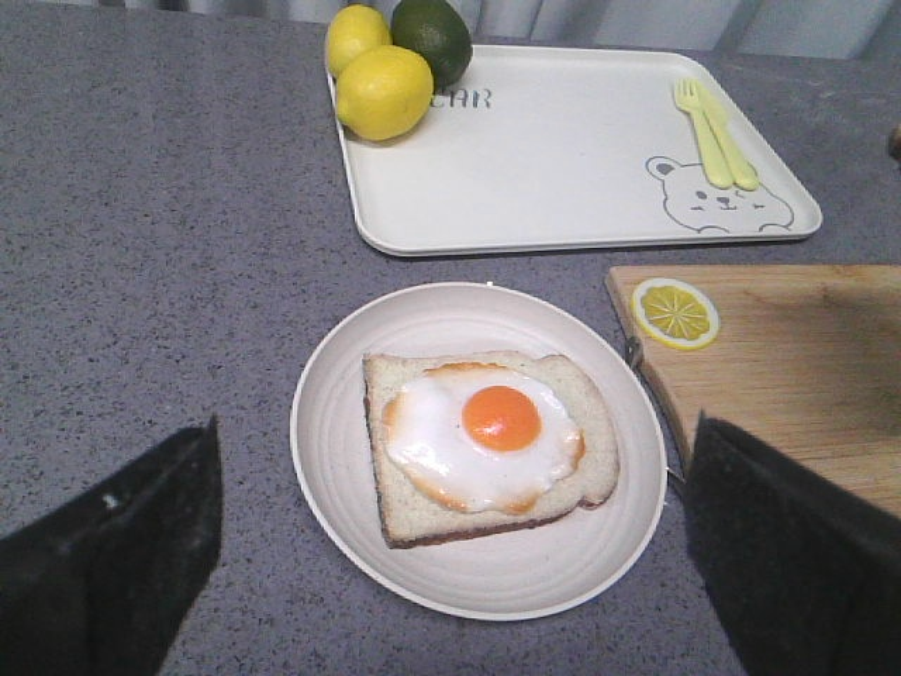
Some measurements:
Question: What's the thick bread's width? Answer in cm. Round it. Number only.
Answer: 13

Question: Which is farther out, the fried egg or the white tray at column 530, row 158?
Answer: white tray

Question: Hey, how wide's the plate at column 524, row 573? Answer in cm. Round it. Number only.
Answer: 20

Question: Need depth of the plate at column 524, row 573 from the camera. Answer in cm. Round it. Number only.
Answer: 34

